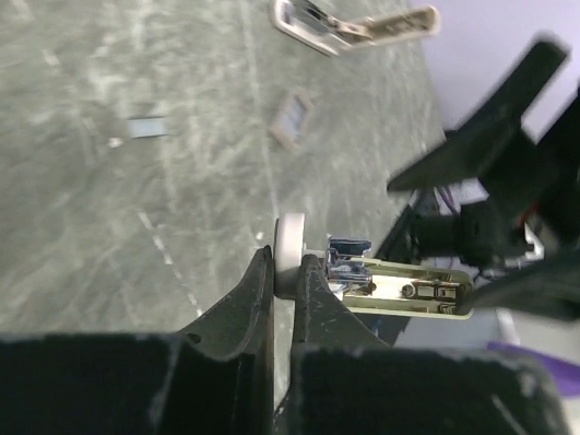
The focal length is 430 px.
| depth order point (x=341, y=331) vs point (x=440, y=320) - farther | Point (x=440, y=320) |
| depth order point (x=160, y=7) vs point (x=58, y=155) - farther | Point (x=160, y=7) |
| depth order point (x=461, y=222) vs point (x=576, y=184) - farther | Point (x=461, y=222) |
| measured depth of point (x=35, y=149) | 0.235 m |
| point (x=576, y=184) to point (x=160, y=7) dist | 0.290 m |
